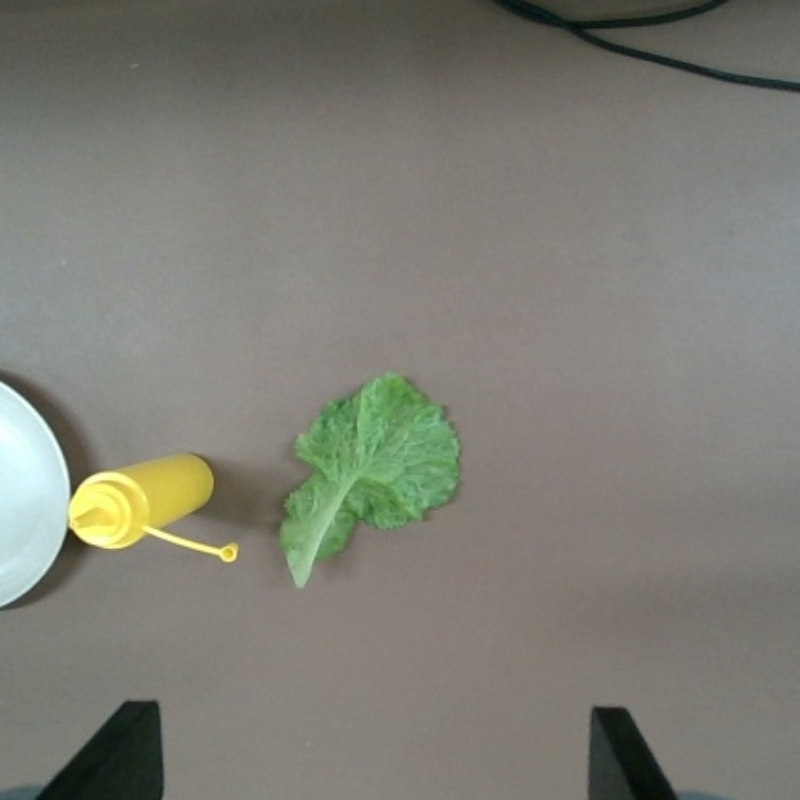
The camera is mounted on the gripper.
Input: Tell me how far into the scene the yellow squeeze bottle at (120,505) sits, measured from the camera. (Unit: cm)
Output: about 43.2 cm
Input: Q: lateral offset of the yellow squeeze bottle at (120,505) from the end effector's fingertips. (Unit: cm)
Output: 17.1 cm left
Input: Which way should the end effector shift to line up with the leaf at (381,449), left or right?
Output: left
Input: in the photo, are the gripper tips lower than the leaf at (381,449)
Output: yes
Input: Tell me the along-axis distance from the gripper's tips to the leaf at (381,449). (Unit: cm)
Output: about 40.1 cm
